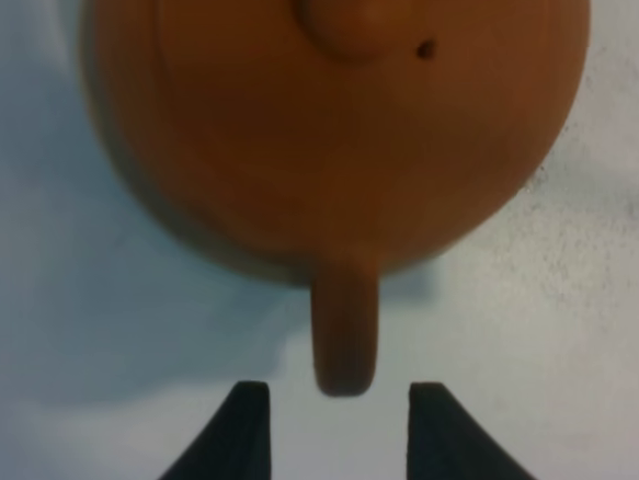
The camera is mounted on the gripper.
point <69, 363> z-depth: 171 mm.
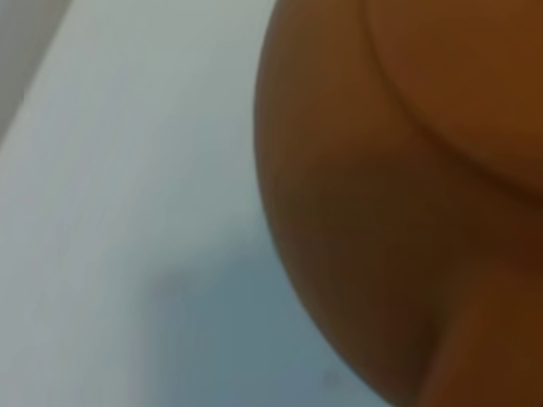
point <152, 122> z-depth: 292 mm.
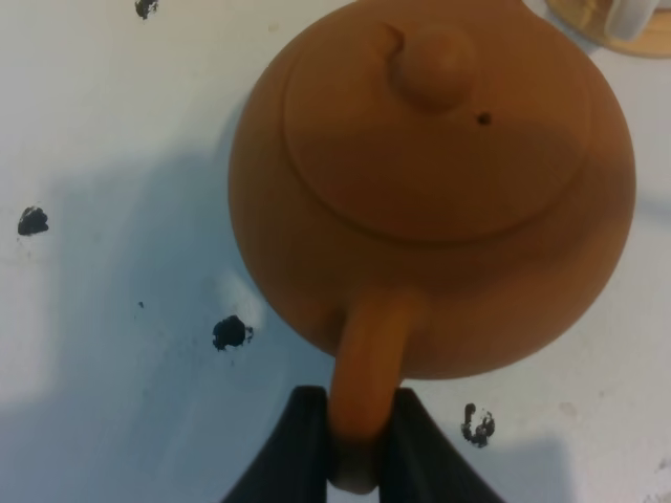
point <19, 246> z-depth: 190 mm.
